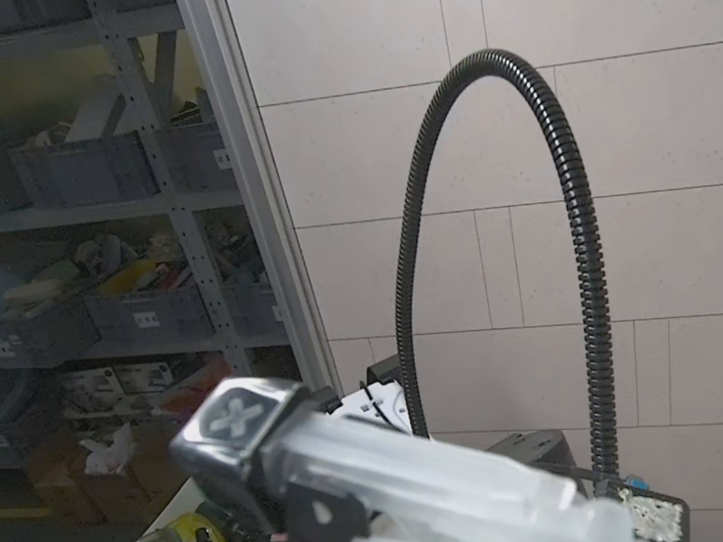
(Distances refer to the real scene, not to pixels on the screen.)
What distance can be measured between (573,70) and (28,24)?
1.840m

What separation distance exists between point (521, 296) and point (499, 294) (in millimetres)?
25

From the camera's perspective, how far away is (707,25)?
51.2cm

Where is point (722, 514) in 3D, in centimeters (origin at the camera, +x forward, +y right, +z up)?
(67.2, 44.2, -28.1)

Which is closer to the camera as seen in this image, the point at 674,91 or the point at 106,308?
the point at 674,91

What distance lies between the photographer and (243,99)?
0.691 m

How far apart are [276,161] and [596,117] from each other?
33.8 centimetres

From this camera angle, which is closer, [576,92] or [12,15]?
[576,92]

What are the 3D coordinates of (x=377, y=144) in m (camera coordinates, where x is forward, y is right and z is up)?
(0.671, 0.023, 0.117)

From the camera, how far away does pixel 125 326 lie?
96.78 inches

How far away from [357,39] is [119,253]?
2267 mm

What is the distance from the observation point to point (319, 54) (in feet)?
2.168

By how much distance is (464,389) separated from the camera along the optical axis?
0.744 meters

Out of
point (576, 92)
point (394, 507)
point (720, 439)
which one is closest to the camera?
point (394, 507)

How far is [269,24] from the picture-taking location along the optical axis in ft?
2.194

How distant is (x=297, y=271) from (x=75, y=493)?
6.798 feet

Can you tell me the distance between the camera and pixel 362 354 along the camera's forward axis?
779 mm

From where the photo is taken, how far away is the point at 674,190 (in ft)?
1.867

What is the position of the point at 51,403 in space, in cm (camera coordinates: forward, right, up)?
(293.8, -120.9, -52.8)

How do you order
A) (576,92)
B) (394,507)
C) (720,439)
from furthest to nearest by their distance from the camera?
(720,439) → (576,92) → (394,507)

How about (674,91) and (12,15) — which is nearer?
(674,91)

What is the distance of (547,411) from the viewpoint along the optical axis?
713 mm

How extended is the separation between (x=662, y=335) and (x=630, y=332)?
0.117ft
